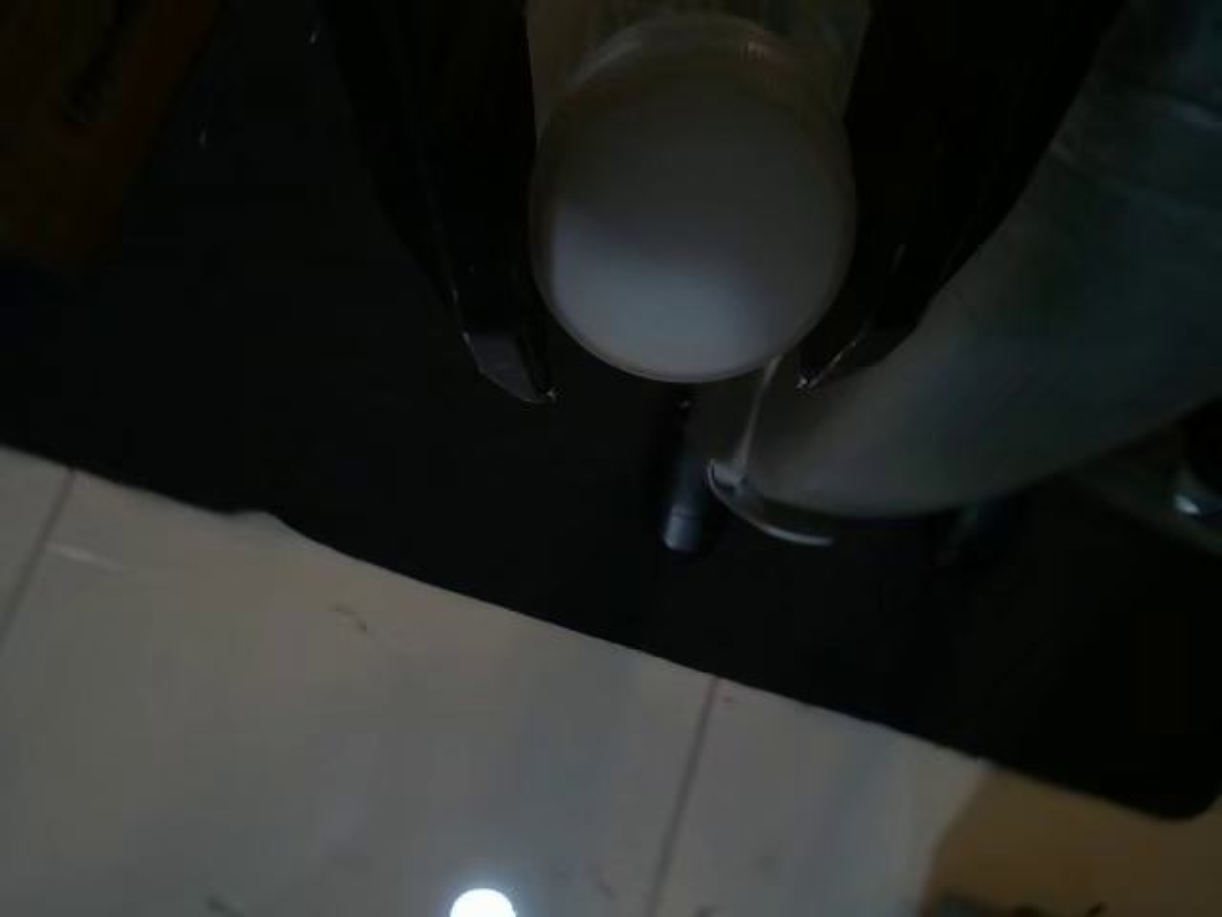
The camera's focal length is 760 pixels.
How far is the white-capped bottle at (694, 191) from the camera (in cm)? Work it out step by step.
Real size ~ 3.3 cm
Edges: (531, 191), (852, 191)
Size in the image = 852 - 531 = 321 px
Depth = focal length * real size / size in the image = 760 * 3.3 / 321 = 7.8 cm
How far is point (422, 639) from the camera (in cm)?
55.0
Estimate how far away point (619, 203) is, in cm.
7.7
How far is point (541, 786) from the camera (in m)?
0.550
